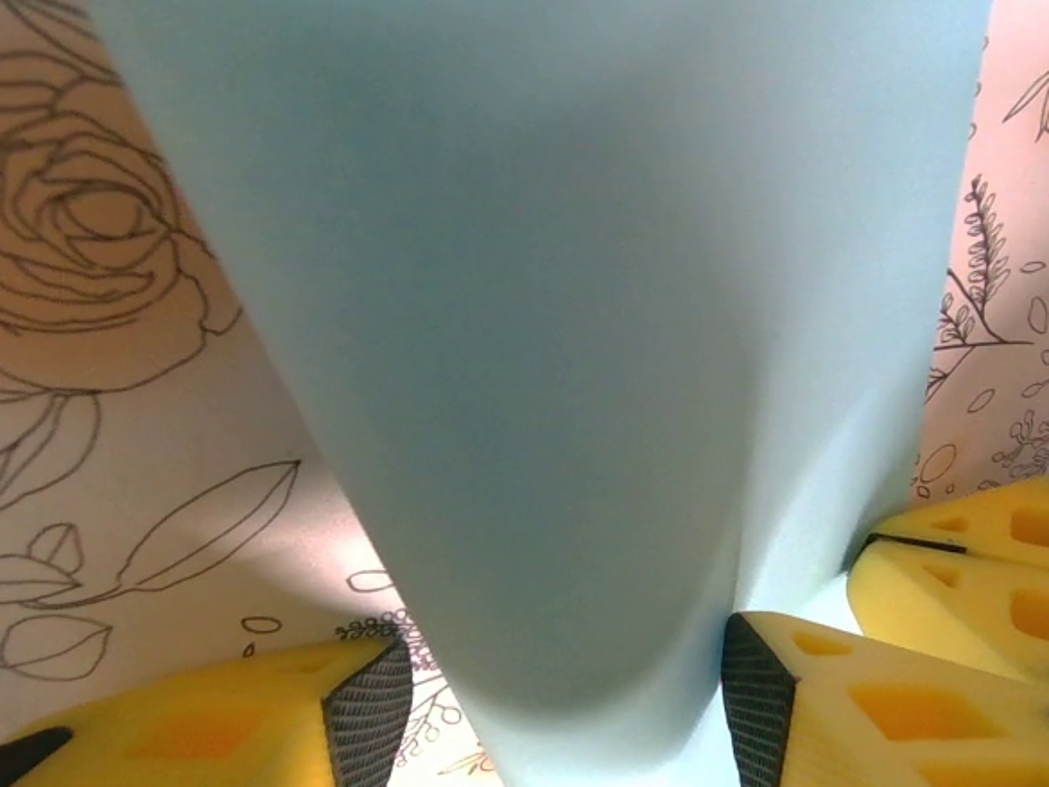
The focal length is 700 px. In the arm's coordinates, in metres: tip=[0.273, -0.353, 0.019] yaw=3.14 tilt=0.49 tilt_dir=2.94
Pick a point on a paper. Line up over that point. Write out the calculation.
Paper: at (574, 316)
Where the gripper would land: (557, 643)
Gap right in the image ≈ 0.003 m
Gap up in the image ≈ 0.048 m
Image right, in the arm's axes = (cos(yaw), sin(yaw)) = (cos(3.14), sin(3.14)) = (-1.000, 0.002)
Image up, in the arm's axes = (-sin(yaw), cos(yaw)) = (-0.002, -1.000)
Move = gap right × image right + gap up × image up = 0.003 × (-1.000, 0.002) + 0.048 × (-0.002, -1.000) = (-0.003, -0.048) m
Goal = tip + move = (0.273, -0.353) + (-0.003, -0.048) = (0.270, -0.401) m
Distance to move = √((-0.003)² + (-0.048)²) = 0.048 m
Lined up before the move (within 0.02 m)? 0.048 ≥ 0.02, so no
